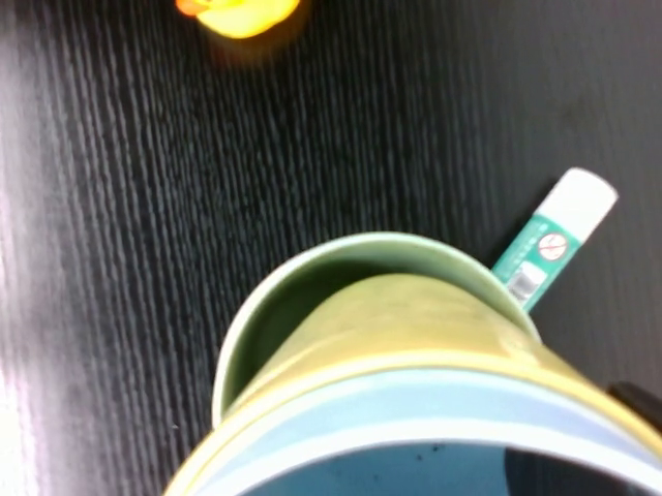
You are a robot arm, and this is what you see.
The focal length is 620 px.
how far away is the surface at (607, 143) from the camera in this shot 10.3 in
how far away is the surface at (482, 166) from the camera in this shot 10.3 in
how far away is the surface at (600, 153) from the camera in this shot 10.3 in
how far away is the surface at (101, 127) from the camera in this shot 10.4 in
how far away is the surface at (122, 129) from the camera in this shot 10.4 in
how far away is the surface at (36, 76) from the camera in this shot 10.4 in
